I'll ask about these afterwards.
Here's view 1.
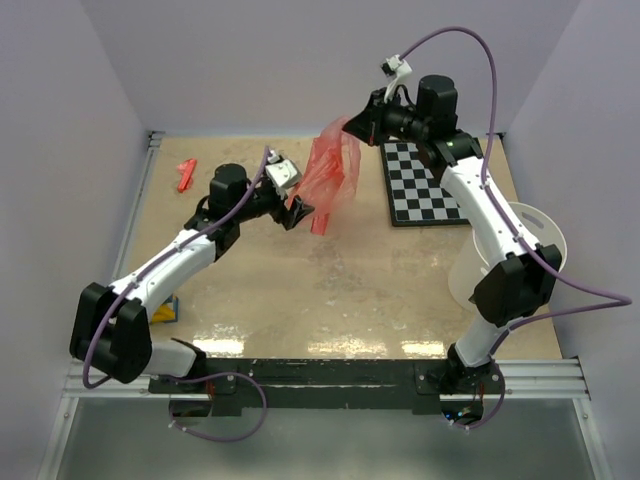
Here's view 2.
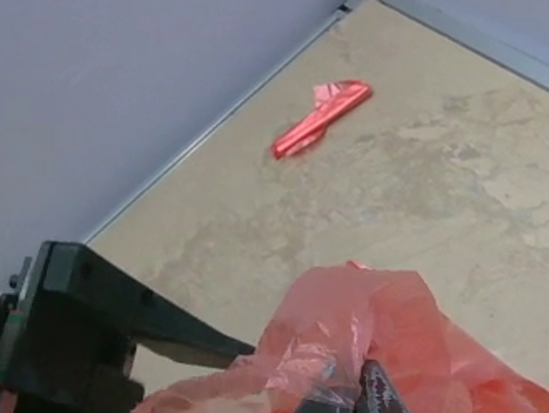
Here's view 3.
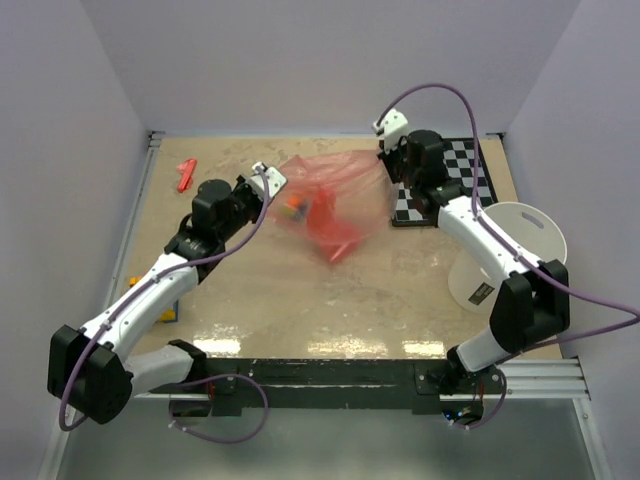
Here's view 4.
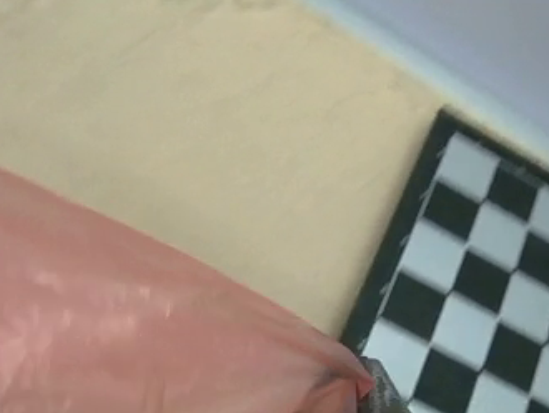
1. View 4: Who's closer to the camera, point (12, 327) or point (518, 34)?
point (12, 327)
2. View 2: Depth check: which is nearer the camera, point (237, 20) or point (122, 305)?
point (122, 305)
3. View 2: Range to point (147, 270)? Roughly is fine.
721 mm
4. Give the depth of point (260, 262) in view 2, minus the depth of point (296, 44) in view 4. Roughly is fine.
186 mm
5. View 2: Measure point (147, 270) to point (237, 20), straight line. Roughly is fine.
318 mm
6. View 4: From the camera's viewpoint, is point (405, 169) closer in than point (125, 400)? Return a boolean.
false
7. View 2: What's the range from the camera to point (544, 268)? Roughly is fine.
508 mm
